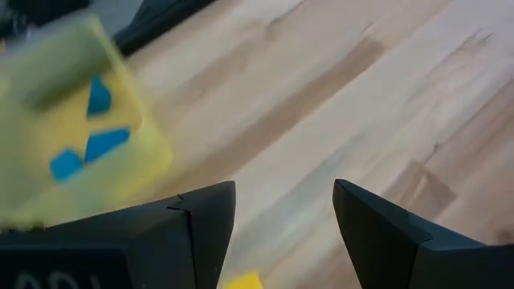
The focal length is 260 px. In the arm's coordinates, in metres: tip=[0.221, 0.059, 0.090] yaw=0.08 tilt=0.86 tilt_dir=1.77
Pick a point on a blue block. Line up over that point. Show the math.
Blue block: at (104, 140)
Where the gripper would land: (292, 237)
Gap right in the picture ≈ -0.188 m
Gap up in the picture ≈ 0.099 m
Picture right, in the arm's axes = (cos(yaw), sin(yaw)) = (cos(0.08), sin(0.08)) = (0.997, 0.080)
Picture up, in the arm's axes = (-sin(yaw), cos(yaw)) = (-0.080, 0.997)
Move = gap right × picture right + gap up × picture up = -0.188 × (0.997, 0.080) + 0.099 × (-0.080, 0.997) = (-0.195, 0.084) m
New position = tip + move = (0.221, 0.059) + (-0.195, 0.084) = (0.026, 0.143) m
Length of the move = √((-0.195)² + 0.084²) = 0.212 m
Lined up before the move (within 0.02 m)? 0.212 ≥ 0.02, so no
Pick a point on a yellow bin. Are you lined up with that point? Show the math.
Yellow bin: at (46, 75)
Where the gripper would land: (292, 237)
Gap right in the picture ≈ -0.268 m
Gap up in the picture ≈ 0.179 m
Picture right, in the arm's axes = (cos(yaw), sin(yaw)) = (cos(0.08), sin(0.08)) = (0.997, 0.080)
Picture up, in the arm's axes = (-sin(yaw), cos(yaw)) = (-0.080, 0.997)
Move = gap right × picture right + gap up × picture up = -0.268 × (0.997, 0.080) + 0.179 × (-0.080, 0.997) = (-0.282, 0.157) m
New position = tip + move = (0.221, 0.059) + (-0.282, 0.157) = (-0.061, 0.216) m
Length of the move = √((-0.282)² + 0.157²) = 0.323 m
Lined up (within 0.02 m)? 0.323 ≥ 0.02, so no
